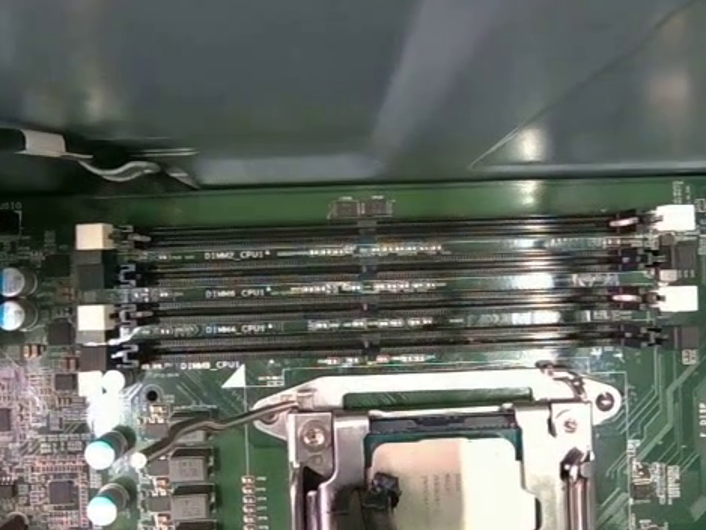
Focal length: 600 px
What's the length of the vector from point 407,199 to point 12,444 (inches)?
5.1 inches.
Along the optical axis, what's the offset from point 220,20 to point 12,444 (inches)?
3.4 inches.
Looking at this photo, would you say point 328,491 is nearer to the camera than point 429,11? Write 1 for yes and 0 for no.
0
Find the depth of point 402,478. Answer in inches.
6.3 inches.
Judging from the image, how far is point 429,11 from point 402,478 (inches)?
4.9 inches.
